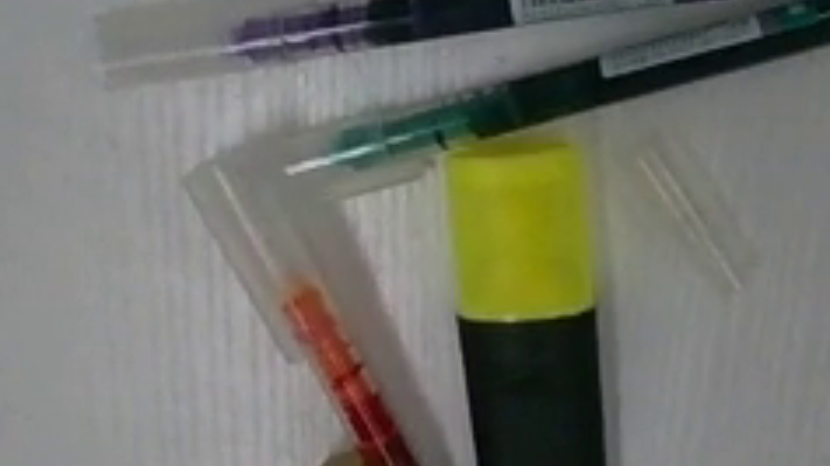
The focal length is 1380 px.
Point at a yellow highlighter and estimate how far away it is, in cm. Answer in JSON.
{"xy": [520, 225], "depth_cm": 25.7}
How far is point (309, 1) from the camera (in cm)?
26.3
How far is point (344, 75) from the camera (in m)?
0.27
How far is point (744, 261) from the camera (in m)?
0.27
